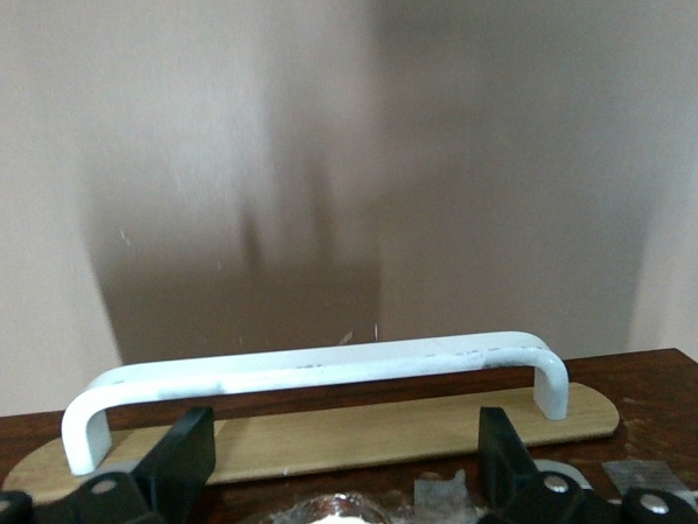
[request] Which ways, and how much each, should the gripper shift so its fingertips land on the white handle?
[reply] 65 mm left / 20 mm up / 17 mm back.
